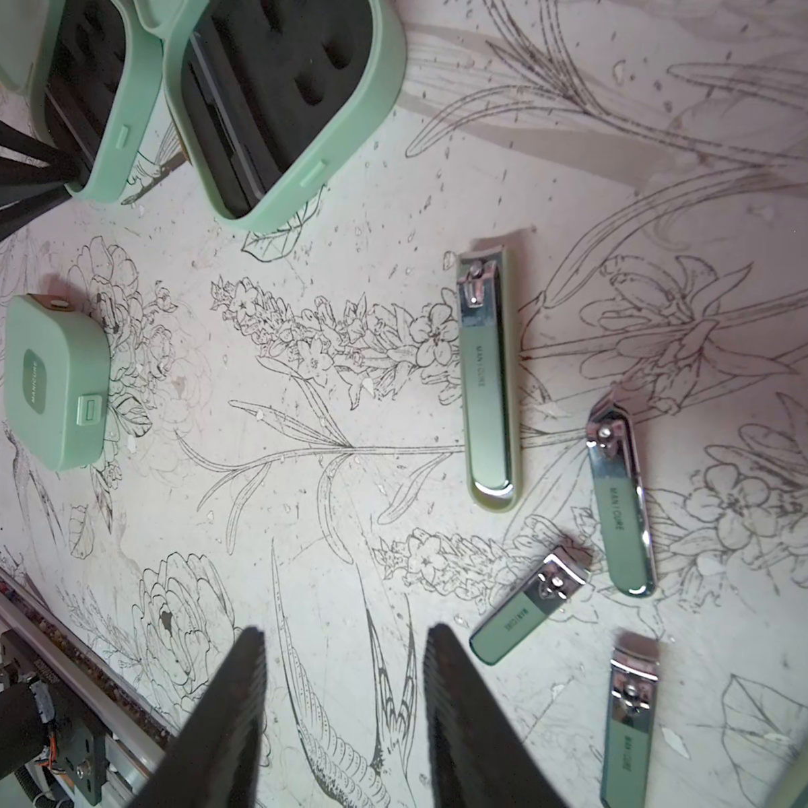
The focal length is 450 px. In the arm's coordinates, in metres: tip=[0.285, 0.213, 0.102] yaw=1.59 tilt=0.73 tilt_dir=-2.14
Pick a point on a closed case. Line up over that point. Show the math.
Closed case: at (52, 392)
Where the gripper would land: (495, 523)
Error right in the image ≈ -0.298 m
Error up in the image ≈ 0.032 m
Image right, in the arm's axes = (cos(yaw), sin(yaw)) = (cos(1.59), sin(1.59)) = (-0.019, 1.000)
Image up, in the arm's axes = (-sin(yaw), cos(yaw)) = (-1.000, -0.019)
Move = error right × image right + error up × image up = -0.298 × (-0.019, 1.000) + 0.032 × (-1.000, -0.019) = (-0.026, -0.299) m
New position = tip + move = (0.285, 0.213) + (-0.026, -0.299) = (0.259, -0.086) m
Length of the move = √((-0.026)² + (-0.299)²) = 0.300 m
Lined up to begin with (within 0.02 m)? 0.300 ≥ 0.02, so no
